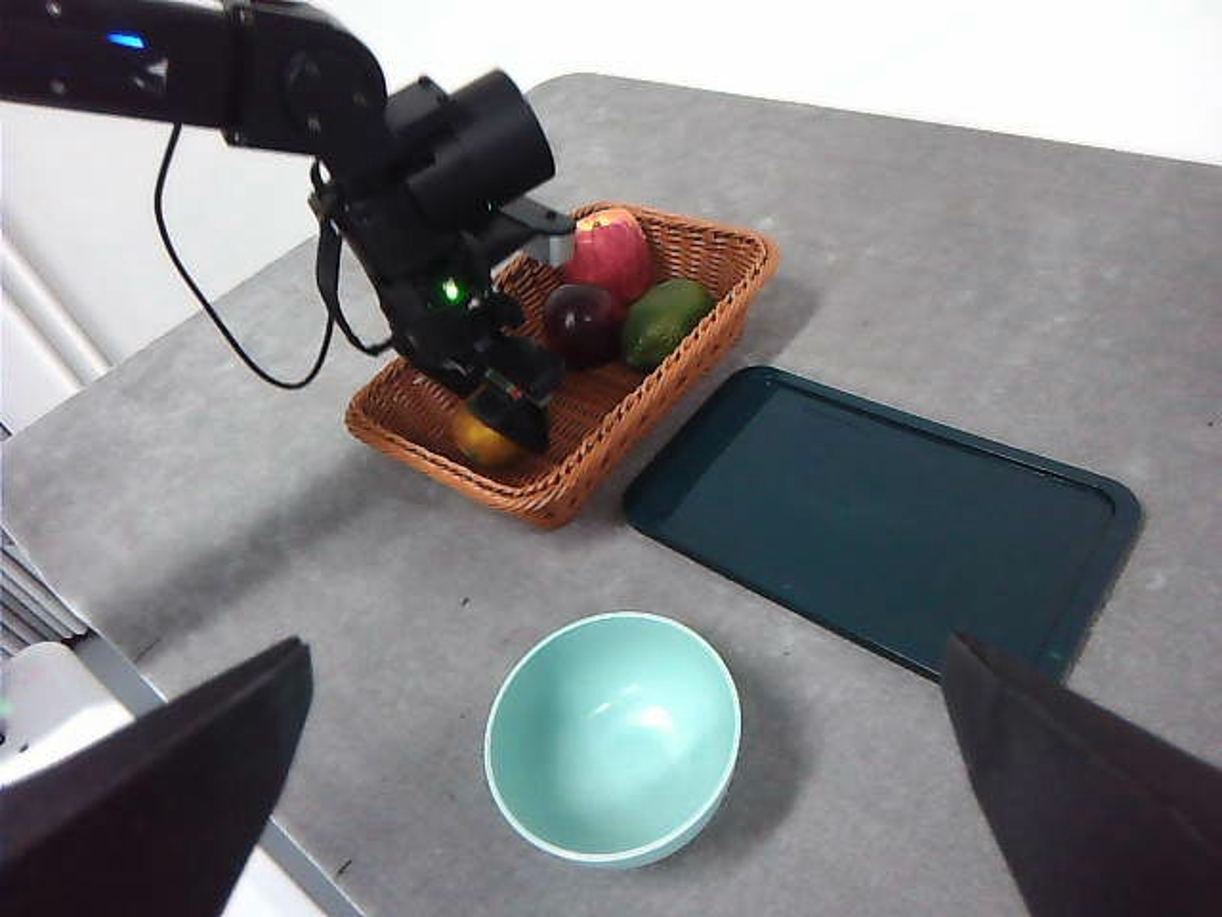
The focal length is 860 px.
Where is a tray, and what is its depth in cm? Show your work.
Location: (879, 516)
Endpoints: (655, 457), (1103, 606)
Size in pixels = sqrt((1103 - 655)^2 + (606 - 457)^2) = 472 px
Physical size ≈ 27.0 cm
Depth = focal length * physical size / size in pixels = 860 * 27.0 / 472 = 49.2 cm
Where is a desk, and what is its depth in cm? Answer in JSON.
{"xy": [917, 230], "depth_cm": 69.7}
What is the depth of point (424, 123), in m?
0.423
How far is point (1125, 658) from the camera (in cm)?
42.7
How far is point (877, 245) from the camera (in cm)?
69.3
